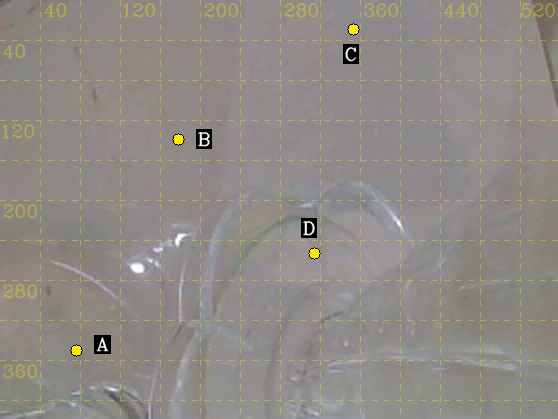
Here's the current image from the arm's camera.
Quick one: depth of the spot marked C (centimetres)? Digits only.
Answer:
41.6
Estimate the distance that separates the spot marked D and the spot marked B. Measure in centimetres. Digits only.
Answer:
15.2
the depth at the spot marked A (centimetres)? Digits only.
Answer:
25.5
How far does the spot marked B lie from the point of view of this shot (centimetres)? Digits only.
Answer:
30.6
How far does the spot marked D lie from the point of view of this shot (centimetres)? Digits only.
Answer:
16.6
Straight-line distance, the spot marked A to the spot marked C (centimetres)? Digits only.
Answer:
23.6
